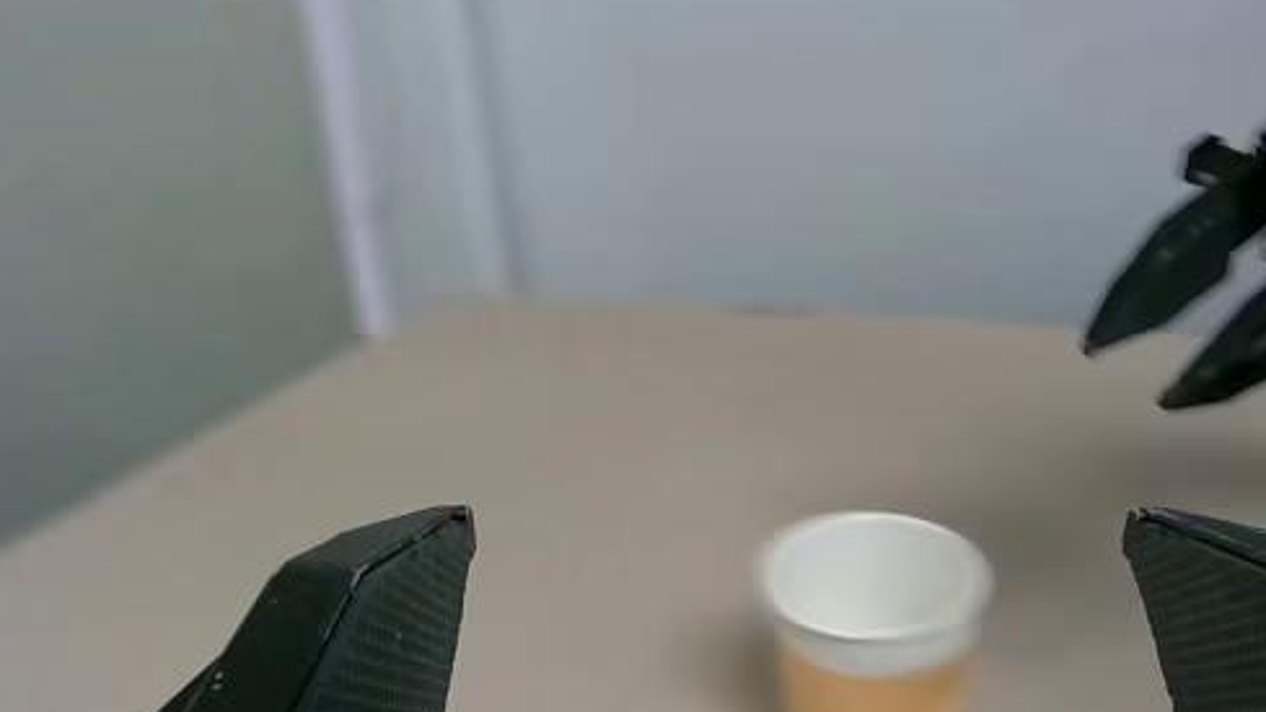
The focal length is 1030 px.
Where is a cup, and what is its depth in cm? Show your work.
Position in the image: (878, 599)
Edges: (777, 636), (968, 681)
Size in the image = √((968 - 777)² + (681 - 636)²) = 196 px
Actual size ≈ 6.6 cm
Distance = focal length × actual size / size in the image = 1030 × 6.6 / 196 = 34.7 cm
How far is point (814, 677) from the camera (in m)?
0.32
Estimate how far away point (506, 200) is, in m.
1.01
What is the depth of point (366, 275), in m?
0.94
